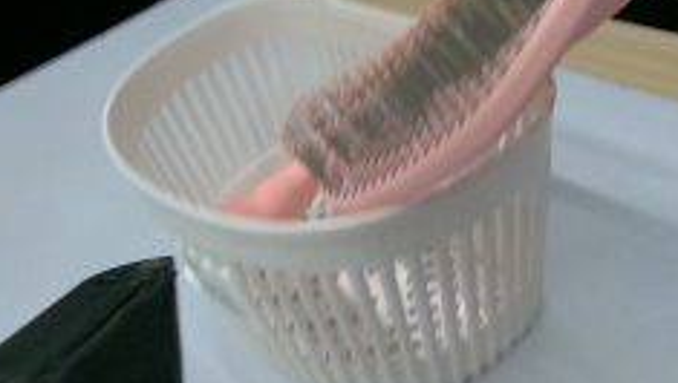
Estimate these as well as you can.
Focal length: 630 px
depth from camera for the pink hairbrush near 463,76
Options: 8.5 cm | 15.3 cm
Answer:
15.3 cm
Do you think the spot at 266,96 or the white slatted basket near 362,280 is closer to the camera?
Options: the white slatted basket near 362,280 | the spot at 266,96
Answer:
the white slatted basket near 362,280
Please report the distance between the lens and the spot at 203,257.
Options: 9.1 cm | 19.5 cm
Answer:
19.5 cm
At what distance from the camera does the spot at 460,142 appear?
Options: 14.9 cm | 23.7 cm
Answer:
14.9 cm
